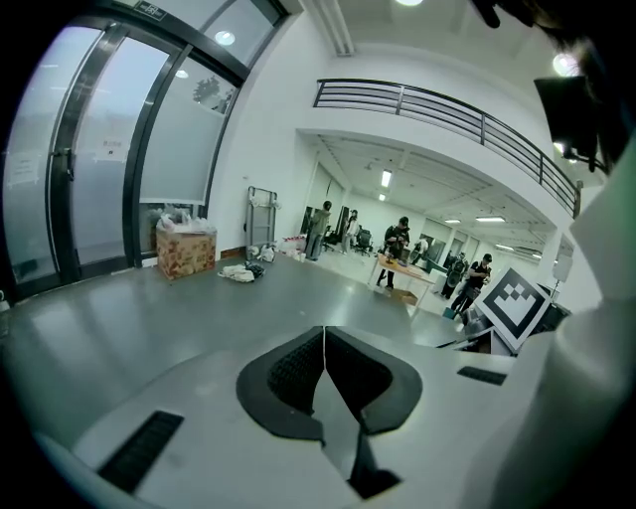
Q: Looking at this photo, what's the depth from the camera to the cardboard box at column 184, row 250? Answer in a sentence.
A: Looking through the camera, the cardboard box at column 184, row 250 is about 1210 millimetres away.
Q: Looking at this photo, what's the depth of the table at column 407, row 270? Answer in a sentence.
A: Looking through the camera, the table at column 407, row 270 is about 2350 millimetres away.
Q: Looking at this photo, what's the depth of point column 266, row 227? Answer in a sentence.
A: Looking through the camera, point column 266, row 227 is about 2401 millimetres away.
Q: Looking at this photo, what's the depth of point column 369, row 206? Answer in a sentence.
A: Looking through the camera, point column 369, row 206 is about 5426 millimetres away.
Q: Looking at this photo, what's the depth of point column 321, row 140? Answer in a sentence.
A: Looking through the camera, point column 321, row 140 is about 2864 millimetres away.
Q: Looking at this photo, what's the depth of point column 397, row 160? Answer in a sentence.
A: Looking through the camera, point column 397, row 160 is about 2739 millimetres away.
